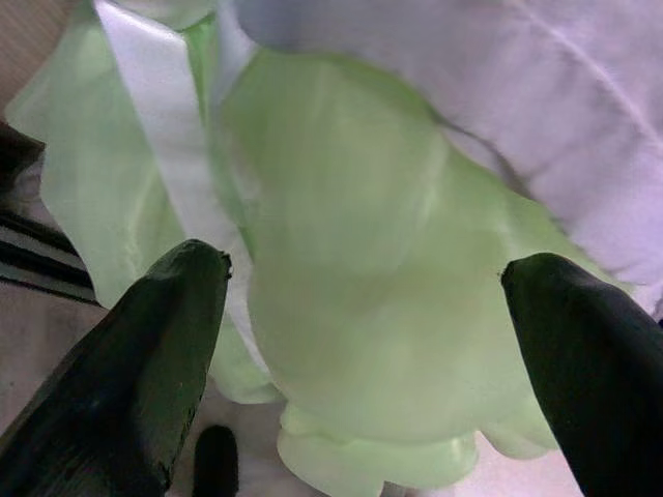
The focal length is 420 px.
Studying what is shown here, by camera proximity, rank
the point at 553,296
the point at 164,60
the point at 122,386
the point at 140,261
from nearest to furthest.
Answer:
the point at 122,386 → the point at 553,296 → the point at 164,60 → the point at 140,261

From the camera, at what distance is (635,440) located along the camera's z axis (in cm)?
6.1

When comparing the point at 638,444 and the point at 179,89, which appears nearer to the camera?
the point at 638,444

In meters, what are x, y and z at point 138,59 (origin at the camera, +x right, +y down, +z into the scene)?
(-0.069, -0.066, 0.149)

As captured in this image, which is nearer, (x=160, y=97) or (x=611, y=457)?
(x=611, y=457)

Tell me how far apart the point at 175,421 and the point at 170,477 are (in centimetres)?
1.0

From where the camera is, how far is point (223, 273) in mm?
103

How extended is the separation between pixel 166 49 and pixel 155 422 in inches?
5.19

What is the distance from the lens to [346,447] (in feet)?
0.691

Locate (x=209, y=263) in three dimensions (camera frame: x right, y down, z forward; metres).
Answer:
(-0.027, 0.004, 0.091)

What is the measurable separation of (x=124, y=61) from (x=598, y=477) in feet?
0.576

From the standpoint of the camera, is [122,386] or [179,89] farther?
[179,89]

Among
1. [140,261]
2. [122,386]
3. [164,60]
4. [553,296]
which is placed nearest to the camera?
[122,386]

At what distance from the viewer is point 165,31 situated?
145 millimetres

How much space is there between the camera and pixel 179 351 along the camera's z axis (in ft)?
0.242

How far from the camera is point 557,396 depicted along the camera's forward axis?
0.080m

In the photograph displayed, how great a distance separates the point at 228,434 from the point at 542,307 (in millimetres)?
661

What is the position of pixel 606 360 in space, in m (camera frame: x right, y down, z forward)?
(0.043, 0.018, 0.066)

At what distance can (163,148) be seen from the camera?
171 millimetres

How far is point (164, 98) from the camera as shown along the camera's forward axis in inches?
6.24

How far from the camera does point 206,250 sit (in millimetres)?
94

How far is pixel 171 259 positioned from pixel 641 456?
0.285ft
